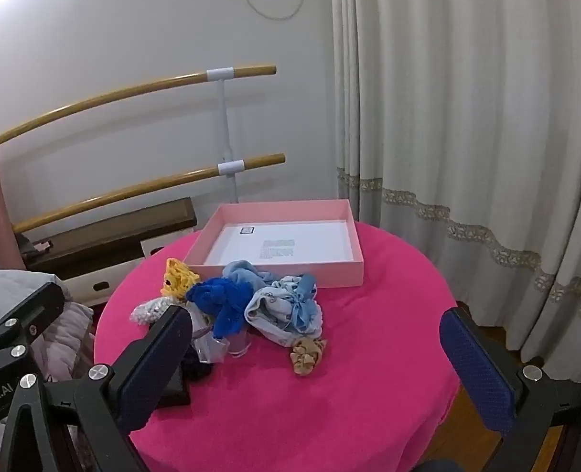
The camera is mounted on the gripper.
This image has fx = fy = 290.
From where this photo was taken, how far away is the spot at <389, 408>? 26.2 cm.
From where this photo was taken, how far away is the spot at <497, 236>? 95.1 cm.
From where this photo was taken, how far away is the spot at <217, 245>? 60.2 cm.
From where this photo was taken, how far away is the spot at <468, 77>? 80.5 cm.
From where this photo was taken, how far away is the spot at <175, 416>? 27.1 cm.
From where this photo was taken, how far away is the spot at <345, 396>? 28.7 cm.
